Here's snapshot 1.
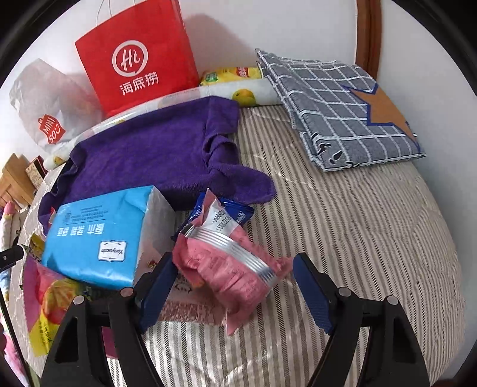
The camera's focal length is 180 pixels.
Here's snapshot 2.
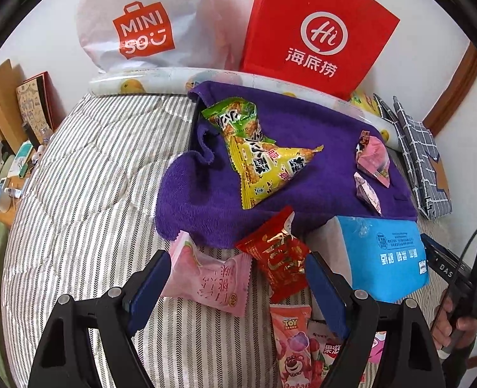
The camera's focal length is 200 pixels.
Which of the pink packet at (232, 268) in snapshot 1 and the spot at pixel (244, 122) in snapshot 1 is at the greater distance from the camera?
spot at pixel (244, 122) in snapshot 1
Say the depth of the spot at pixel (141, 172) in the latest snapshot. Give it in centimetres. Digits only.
19.4
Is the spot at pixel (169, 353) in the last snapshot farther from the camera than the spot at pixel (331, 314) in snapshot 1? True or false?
true
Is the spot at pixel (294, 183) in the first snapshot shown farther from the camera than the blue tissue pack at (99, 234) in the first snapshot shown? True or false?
true
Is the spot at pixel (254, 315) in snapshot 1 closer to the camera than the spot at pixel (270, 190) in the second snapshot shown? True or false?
true
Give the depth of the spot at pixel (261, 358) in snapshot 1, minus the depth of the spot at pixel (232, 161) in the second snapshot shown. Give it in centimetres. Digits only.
-9.6
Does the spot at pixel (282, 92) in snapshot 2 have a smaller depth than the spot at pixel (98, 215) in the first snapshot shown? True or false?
false
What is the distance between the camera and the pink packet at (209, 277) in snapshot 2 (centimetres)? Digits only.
13.1
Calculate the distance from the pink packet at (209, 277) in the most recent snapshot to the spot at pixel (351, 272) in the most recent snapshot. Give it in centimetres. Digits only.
10.6
